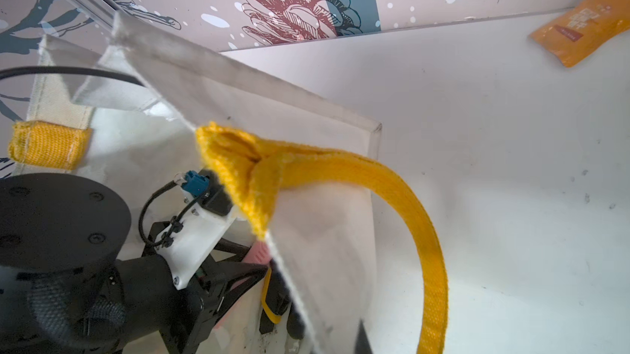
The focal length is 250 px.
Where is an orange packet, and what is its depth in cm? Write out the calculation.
Location: (611, 10)
Opposite edges: (580, 2), (604, 42)
Apparent span = sqrt((604 - 580)**2 + (42 - 2)**2) = 47 px
Real span ~ 5.2 cm
Depth = focal length * real span / apparent span = 250 * 5.2 / 47 = 27.7 cm
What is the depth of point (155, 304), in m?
0.180
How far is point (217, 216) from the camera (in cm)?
19.8
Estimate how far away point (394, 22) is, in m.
0.442
